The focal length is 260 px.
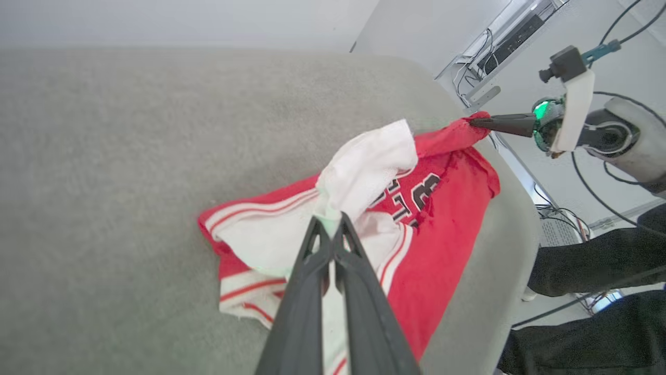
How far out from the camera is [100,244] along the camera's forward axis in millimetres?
155

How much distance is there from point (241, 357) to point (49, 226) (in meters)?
0.143

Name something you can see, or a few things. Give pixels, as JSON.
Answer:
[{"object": "white sleeve", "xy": [372, 157]}]

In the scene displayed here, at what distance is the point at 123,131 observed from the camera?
7.95 inches

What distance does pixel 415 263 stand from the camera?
23.3 cm

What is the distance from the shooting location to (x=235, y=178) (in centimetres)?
21.8

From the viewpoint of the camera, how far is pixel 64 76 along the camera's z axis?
20.6 centimetres

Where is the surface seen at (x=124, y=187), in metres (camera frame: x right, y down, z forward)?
(-0.147, 0.009, 0.178)

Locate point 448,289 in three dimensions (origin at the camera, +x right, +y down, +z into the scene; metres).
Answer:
(0.110, 0.108, 0.239)

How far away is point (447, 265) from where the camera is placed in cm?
24.9

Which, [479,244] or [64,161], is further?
[479,244]

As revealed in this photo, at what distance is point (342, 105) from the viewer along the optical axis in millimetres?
344

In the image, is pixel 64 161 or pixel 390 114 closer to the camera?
pixel 64 161

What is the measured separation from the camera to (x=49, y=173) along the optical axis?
164mm

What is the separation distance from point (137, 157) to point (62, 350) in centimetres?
12.8

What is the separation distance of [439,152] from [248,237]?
292 mm

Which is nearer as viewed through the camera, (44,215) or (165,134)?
(44,215)

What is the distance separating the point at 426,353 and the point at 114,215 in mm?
267
